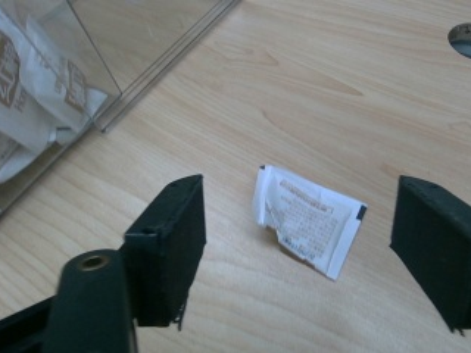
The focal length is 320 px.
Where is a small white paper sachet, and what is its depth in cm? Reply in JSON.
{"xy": [314, 216], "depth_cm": 18.4}
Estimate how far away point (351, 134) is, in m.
0.220
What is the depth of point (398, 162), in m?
0.207
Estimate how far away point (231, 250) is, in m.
0.182
